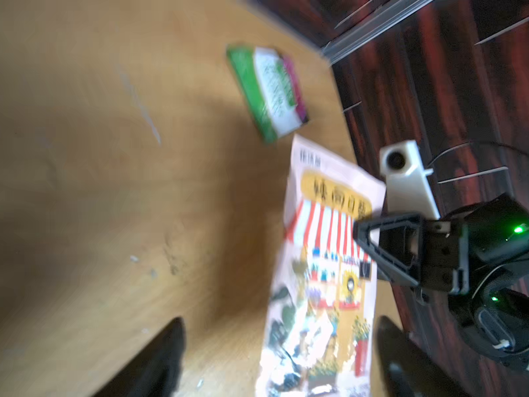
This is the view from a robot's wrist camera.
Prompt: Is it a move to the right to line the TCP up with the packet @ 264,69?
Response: No

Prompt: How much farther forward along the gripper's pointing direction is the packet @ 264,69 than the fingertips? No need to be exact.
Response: Roughly 11 inches

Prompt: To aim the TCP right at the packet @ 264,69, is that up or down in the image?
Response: Up

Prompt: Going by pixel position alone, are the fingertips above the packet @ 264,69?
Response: No

